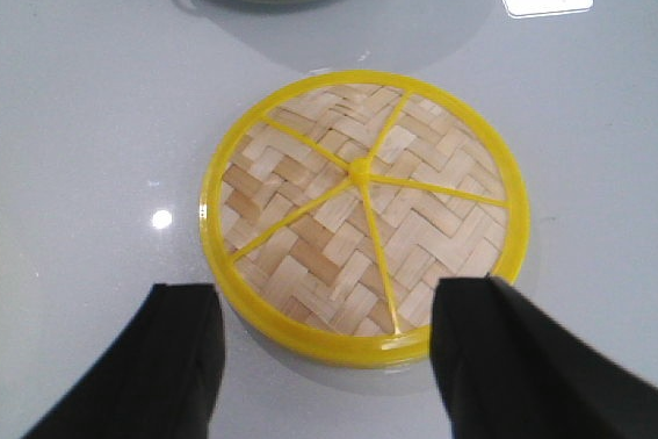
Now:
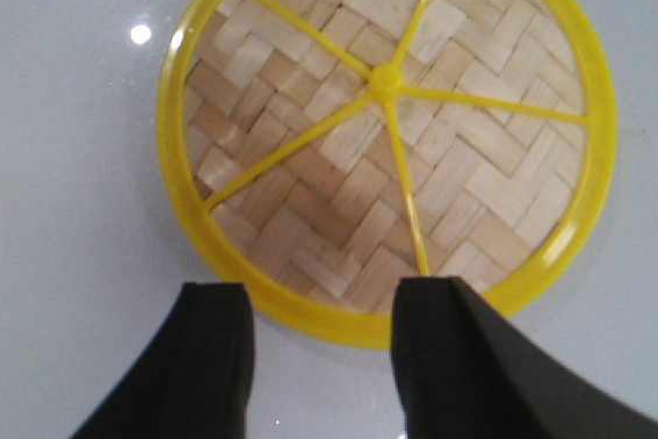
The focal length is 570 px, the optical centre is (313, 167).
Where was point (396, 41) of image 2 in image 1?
[368, 149]
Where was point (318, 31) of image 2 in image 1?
[315, 144]
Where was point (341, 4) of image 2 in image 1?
[331, 128]
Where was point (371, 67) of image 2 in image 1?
[350, 163]
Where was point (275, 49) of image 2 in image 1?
[285, 155]
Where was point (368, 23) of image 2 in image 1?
[349, 139]
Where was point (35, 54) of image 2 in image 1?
[115, 166]
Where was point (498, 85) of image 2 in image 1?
[439, 177]
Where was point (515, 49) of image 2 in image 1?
[451, 157]
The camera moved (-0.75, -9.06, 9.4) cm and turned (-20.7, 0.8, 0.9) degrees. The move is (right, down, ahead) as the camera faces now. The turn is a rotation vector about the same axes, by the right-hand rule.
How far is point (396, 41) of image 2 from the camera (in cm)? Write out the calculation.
Same point in image 1: (368, 149)
Lens distortion: small
With the camera's turn undone = (368, 149) rotated by (20.7, -0.8, -0.9) degrees = (362, -70)
Disparity in y = -70 - 41 = -111 px
Pixels from centre = -70 - 167 = -237 px
Depth = (focal length * move down - pixels from centre * move ahead) / disparity = (570 * (-9.06) - (-237) * 9.4) / (-111) = (-5164.2 - (-2227.8)) / (-111) = -2936.4 / (-111) = 26.5 cm
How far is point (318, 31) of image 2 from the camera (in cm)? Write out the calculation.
Same point in image 1: (315, 144)
Lens distortion: small
With the camera's turn undone = (315, 144) rotated by (20.7, -0.8, -0.9) degrees = (305, -75)
Disparity in y = -75 - 31 = -106 px
Pixels from centre = -75 - 167 = -242 px
Depth = (focal length * move down - pixels from centre * move ahead) / disparity = (570 * (-9.06) - (-242) * 9.4) / (-106) = (-5164.2 - (-2274.8)) / (-106) = -2889.4 / (-106) = 27.3 cm
